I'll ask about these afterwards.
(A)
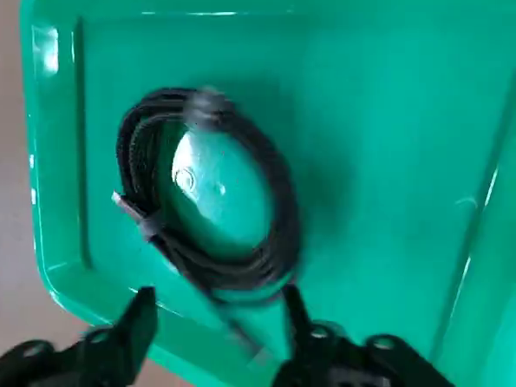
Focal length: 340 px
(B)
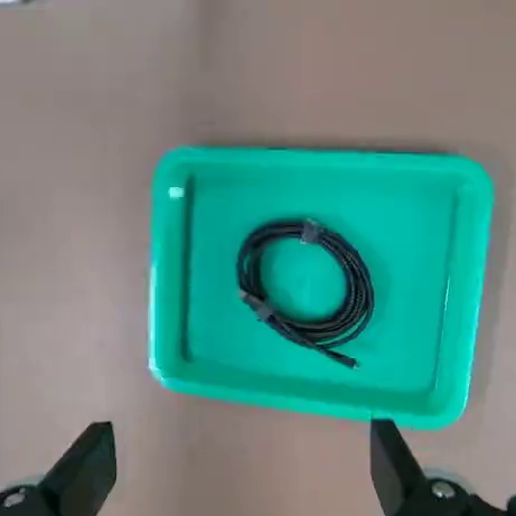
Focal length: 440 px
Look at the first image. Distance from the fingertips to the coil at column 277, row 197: 5.7 cm.
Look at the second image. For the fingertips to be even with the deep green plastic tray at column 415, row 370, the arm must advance 28.4 cm.
